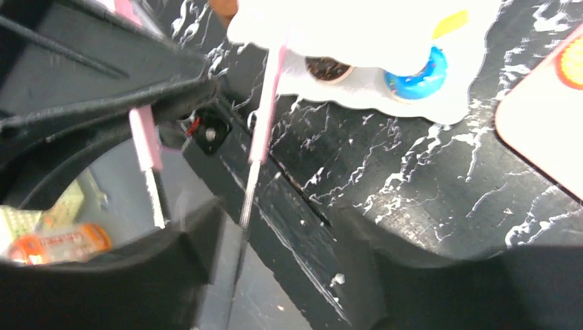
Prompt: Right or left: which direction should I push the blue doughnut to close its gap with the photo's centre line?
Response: Left.

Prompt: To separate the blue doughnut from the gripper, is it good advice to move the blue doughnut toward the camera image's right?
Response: Yes.

